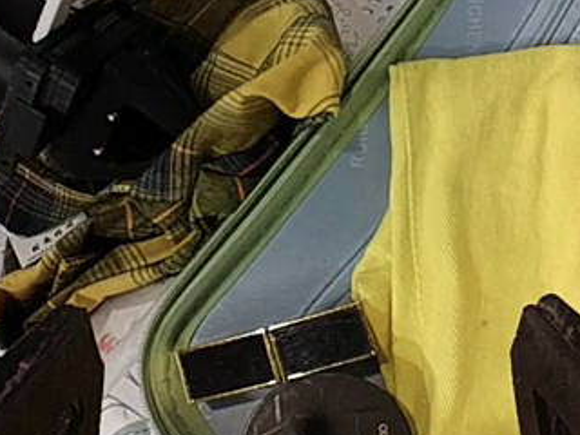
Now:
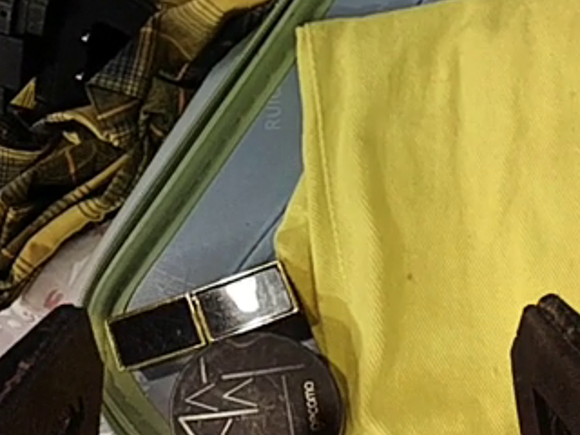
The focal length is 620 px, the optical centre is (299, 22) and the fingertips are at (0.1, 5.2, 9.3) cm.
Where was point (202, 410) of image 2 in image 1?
out of view
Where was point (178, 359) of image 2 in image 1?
[249, 394]
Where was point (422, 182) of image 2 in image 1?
[503, 230]
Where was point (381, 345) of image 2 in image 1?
[455, 390]
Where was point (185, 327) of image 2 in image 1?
[259, 363]
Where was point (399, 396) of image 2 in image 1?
out of view
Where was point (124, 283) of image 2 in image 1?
[192, 314]
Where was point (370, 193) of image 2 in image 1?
[455, 240]
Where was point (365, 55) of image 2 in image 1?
[457, 99]
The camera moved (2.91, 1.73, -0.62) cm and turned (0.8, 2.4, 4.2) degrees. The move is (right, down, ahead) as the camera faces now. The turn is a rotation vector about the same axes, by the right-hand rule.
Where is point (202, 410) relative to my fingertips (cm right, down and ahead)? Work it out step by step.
Match in image 1: out of view, so can't triangulate
Depth by eye ≈ 19.0 cm
Right of the camera ≈ -3.5 cm
Down from the camera ≈ 13.9 cm
Offset = (right, down, depth) − fingertips = (-3.5, 13.9, 19.0) − (0.1, 5.2, 9.3) = (-3.6, 8.7, 9.7) cm
Between the fingers? no
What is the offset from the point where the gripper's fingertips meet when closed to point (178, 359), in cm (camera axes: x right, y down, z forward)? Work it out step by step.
Match in image 1: (249, 394)
Lens distortion: too large to triangulate
Depth by eye ≈ 21.3 cm
Right of the camera ≈ -4.7 cm
Down from the camera ≈ 13.1 cm
Offset = (right, down, depth) − fingertips = (-4.7, 13.1, 21.3) − (0.1, 5.2, 9.3) = (-4.8, 7.9, 12.0) cm
Between the fingers? no
